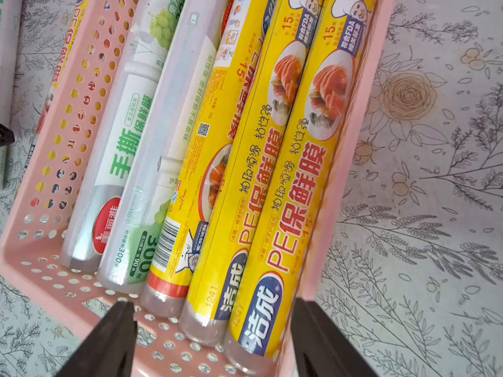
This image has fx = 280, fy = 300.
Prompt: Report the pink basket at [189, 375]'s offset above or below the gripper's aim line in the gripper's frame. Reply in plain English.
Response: The up/down offset of the pink basket at [189, 375] from the tool axis, in the gripper's own frame, is 11.7cm down.

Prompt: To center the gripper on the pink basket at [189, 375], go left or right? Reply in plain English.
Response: To reach the pink basket at [189, 375], the hand has to go left.

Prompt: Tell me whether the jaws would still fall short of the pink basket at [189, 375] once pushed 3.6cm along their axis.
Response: yes

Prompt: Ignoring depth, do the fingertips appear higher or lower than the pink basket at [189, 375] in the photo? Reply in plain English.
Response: In the photo, the fingertips appear higher than the pink basket at [189, 375].

